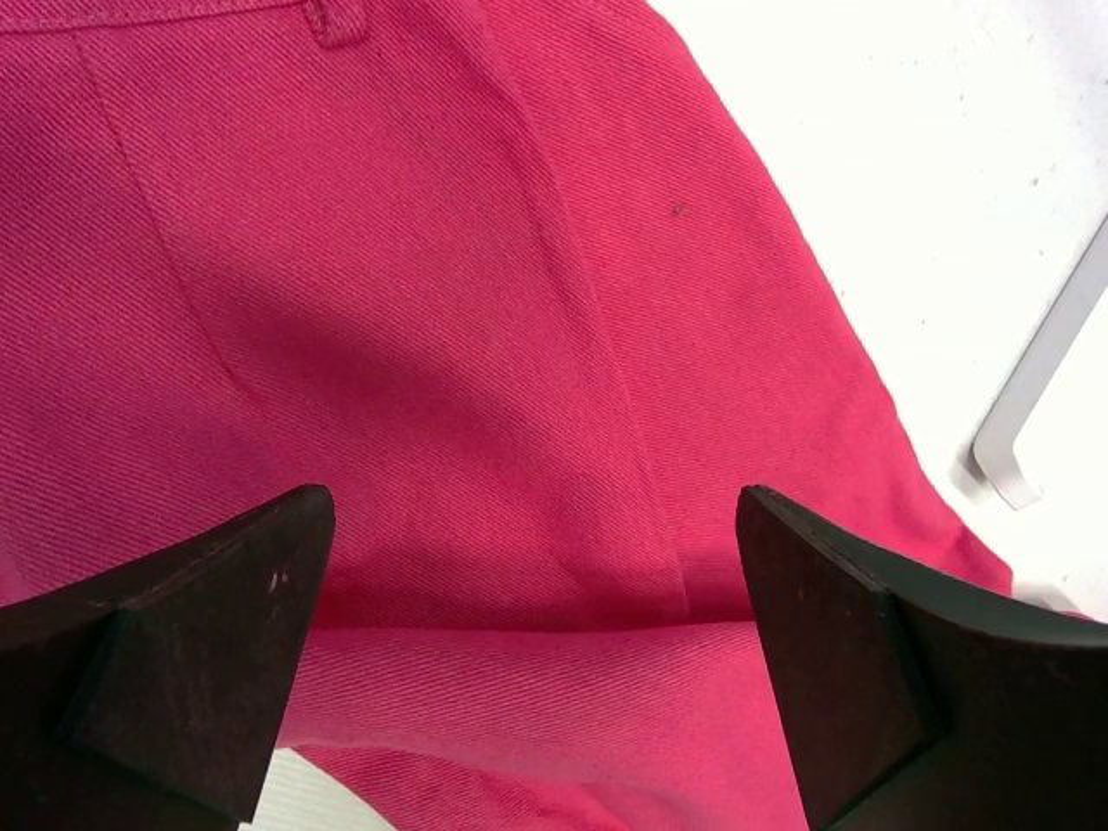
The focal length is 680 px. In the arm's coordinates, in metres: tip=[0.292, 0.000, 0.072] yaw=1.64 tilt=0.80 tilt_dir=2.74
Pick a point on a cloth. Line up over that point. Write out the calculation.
Cloth: pixel (450, 347)
Where the gripper would land: (449, 440)
Offset right in the picture ~ 0.001 m
Offset up in the picture ~ 0.029 m
Picture right, in the arm's axes = (cos(yaw), sin(yaw)) = (cos(1.64), sin(1.64)) = (-0.069, 0.998)
Picture up, in the arm's axes = (-sin(yaw), cos(yaw)) = (-0.998, -0.069)
Move = offset right * picture right + offset up * picture up = 0.001 * (-0.069, 0.998) + 0.029 * (-0.998, -0.069) = (-0.029, -0.001) m
Goal = tip + move = (0.292, 0.000) + (-0.029, -0.001) = (0.263, -0.001) m
Distance to move = sqrt((-0.029)**2 + (-0.001)**2) = 0.029 m
Already lined up (within 0.02 m)? 0.029 >= 0.02, so no
